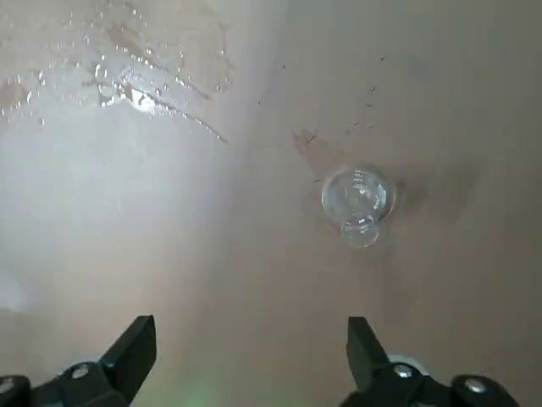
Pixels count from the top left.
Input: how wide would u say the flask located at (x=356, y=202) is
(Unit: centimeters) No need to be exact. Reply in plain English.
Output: A gripper closing on the flask located at (x=356, y=202) needs an opening of about 9 cm.
